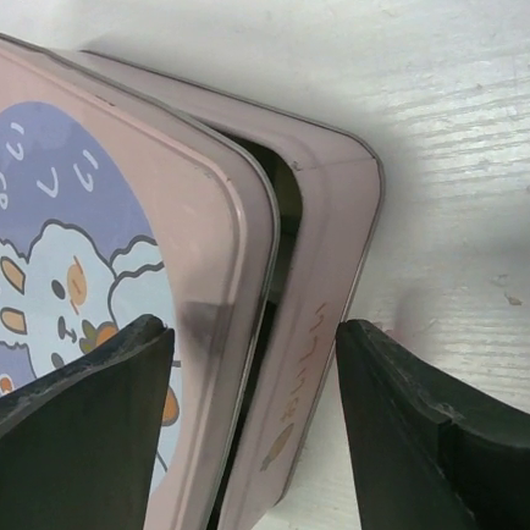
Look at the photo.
To line up with the lid at (109, 209), the gripper must shift left.
